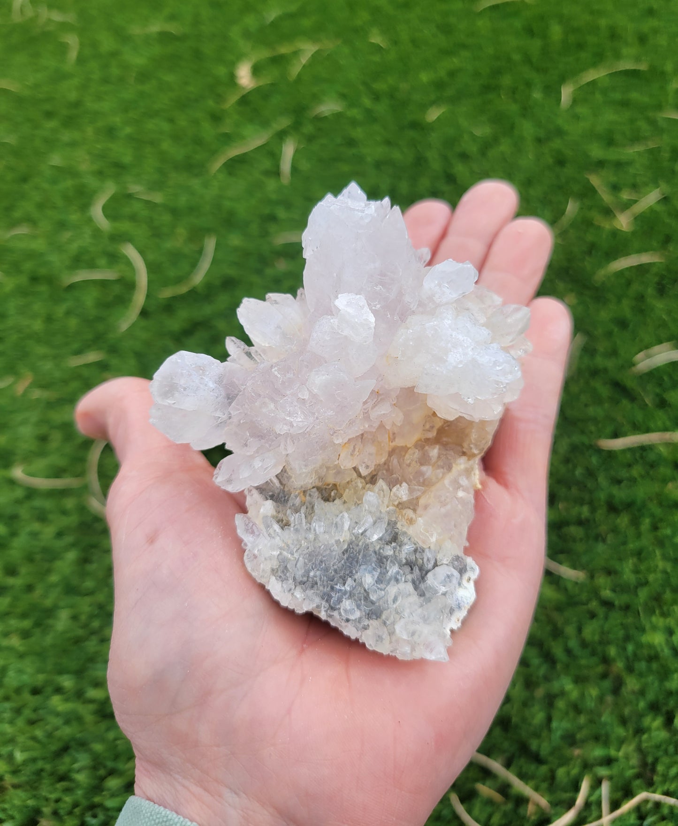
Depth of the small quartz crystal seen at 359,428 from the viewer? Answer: 0.220 m
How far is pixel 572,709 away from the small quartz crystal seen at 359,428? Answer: 0.109 m
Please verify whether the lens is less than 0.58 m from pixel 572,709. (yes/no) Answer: yes
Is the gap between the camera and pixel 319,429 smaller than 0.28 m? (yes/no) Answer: yes
